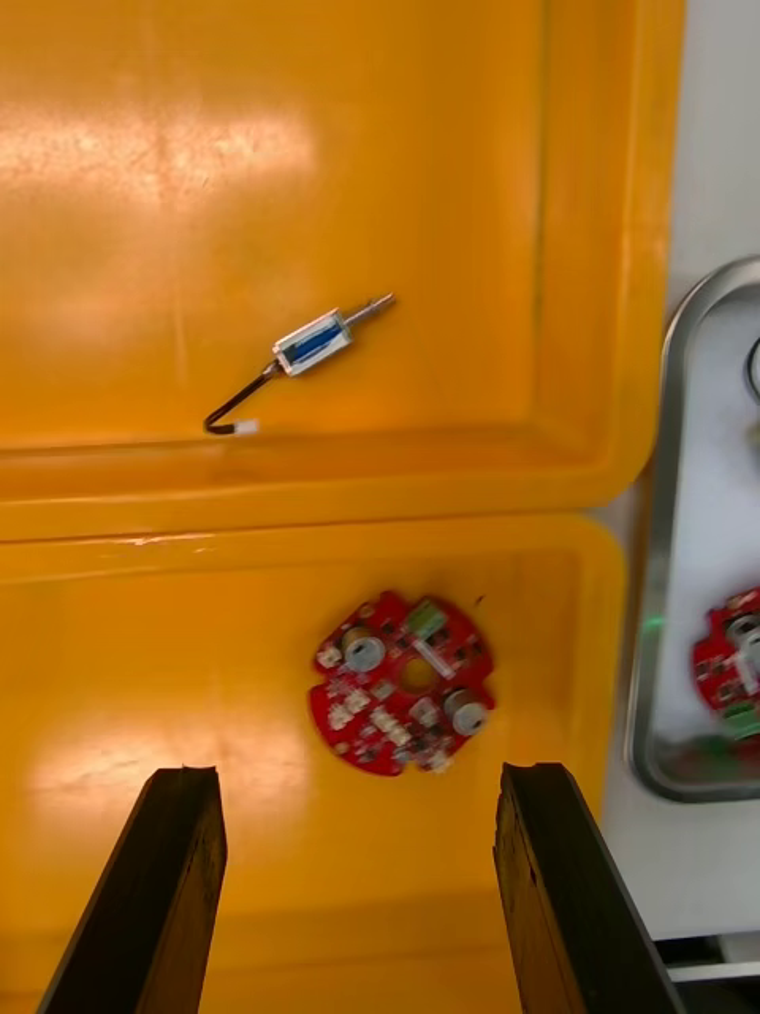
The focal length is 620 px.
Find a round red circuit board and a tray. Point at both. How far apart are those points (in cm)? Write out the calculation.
Round red circuit board: at (391, 685), depth ≈ 29.9 cm
Tray: at (98, 670), depth ≈ 29.6 cm
Offset in the image plane ≈ 14.0 cm
Depth offset = 29.9 - 29.6 = 0.3 cm
Total distance = √(offset in the image plane² + depth offset²) = √(14.0² + 0.3²) = 14.0 cm
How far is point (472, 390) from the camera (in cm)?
27.6
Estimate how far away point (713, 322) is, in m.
0.272
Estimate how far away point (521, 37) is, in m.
0.240
